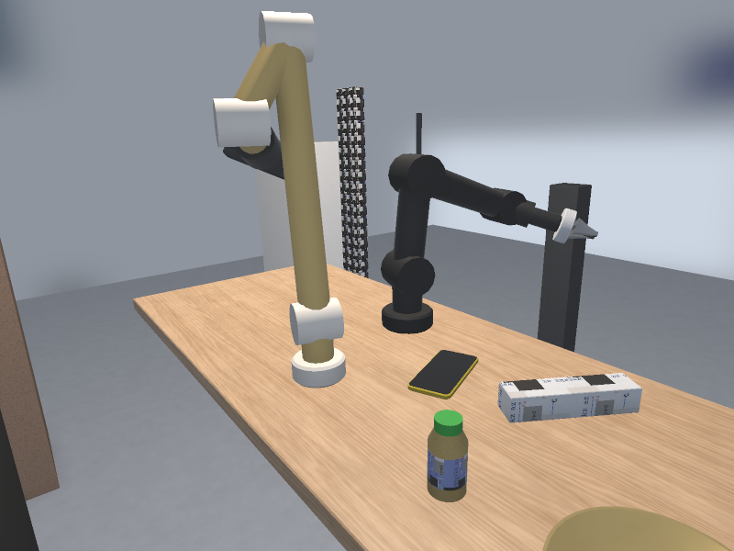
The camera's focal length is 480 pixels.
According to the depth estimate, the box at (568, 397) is 25.4 in from the camera.
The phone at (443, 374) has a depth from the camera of 30.1 in.
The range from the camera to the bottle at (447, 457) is 19.6 in.
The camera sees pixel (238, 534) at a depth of 65.3 in.
